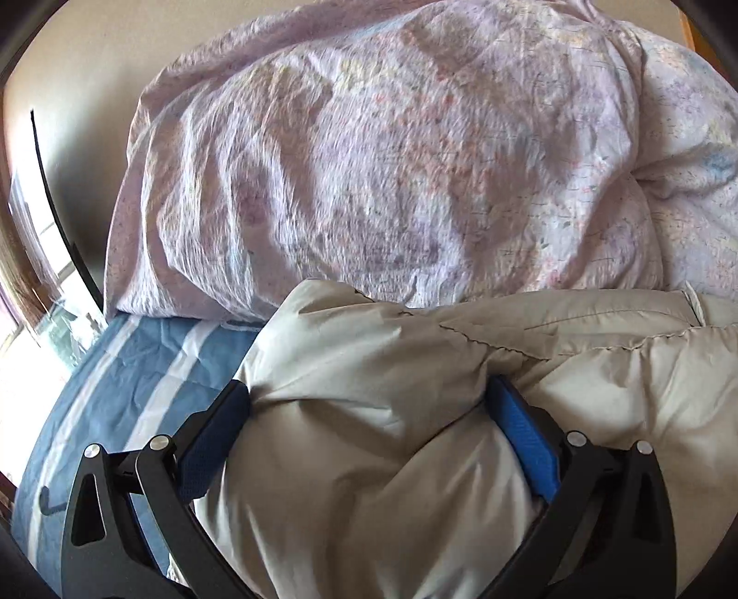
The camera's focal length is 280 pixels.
Q1. Give me the direct distance from the surface at (357, 196) to the surface at (455, 428). A rough figure will do.
A1. about 129 millimeters

Q2. The surface at (266, 247) to the surface at (314, 208), how far? A rough figure will do.
A2. about 43 millimeters

Q3. Tell me which of the surface at (357, 196) and the surface at (241, 448) is more distant from the lens.
A3. the surface at (357, 196)

Q4. how far away is the surface at (595, 213) from the camera in this shot
A rough figure will do.
A4. about 124 millimeters

Q5. please estimate depth for the surface at (455, 428)
A rough figure will do.
A5. about 103 millimeters

Q6. How far is the surface at (241, 448) from the surface at (595, 213)? A rough figure will do.
A6. about 218 millimeters

Q7. So how far away from us is the surface at (266, 247) in this picture? A rough figure will do.
A7. about 178 millimeters

